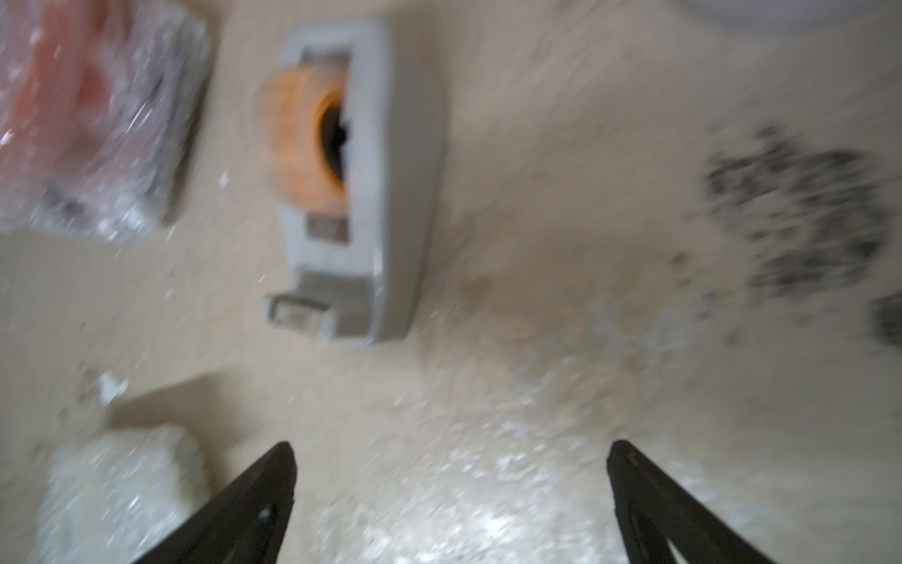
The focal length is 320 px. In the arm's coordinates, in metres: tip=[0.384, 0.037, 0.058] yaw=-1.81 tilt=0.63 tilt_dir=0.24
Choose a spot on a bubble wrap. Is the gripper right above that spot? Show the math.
Bubble wrap: pixel (104, 65)
Going straight down, the gripper lands at: (484, 413)
Error right in the image ~ -0.195 m
Error up in the image ~ 0.162 m
Image right, in the arm's axes = (cos(yaw), sin(yaw)) = (cos(-1.81), sin(-1.81)) = (-0.237, -0.972)
Image up, in the arm's axes = (-sin(yaw), cos(yaw)) = (0.972, -0.237)
Move = error right * image right + error up * image up = -0.195 * (-0.237, -0.972) + 0.162 * (0.972, -0.237) = (0.204, 0.151) m
Target = tip + move = (0.384, 0.037) + (0.204, 0.151) = (0.588, 0.188) m
Length of the move = sqrt(0.204**2 + 0.151**2) = 0.254 m
Lined up (within 0.02 m)? 0.254 >= 0.02, so no
